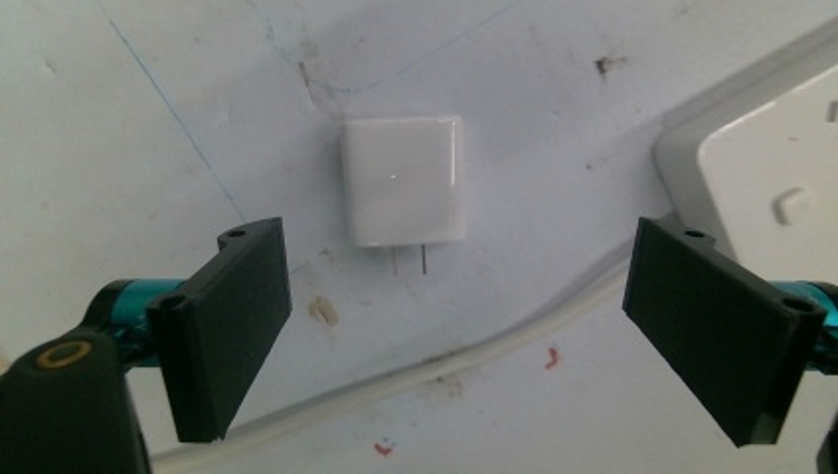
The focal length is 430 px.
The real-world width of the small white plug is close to 4.8 centimeters.
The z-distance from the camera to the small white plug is 17.3 centimeters.
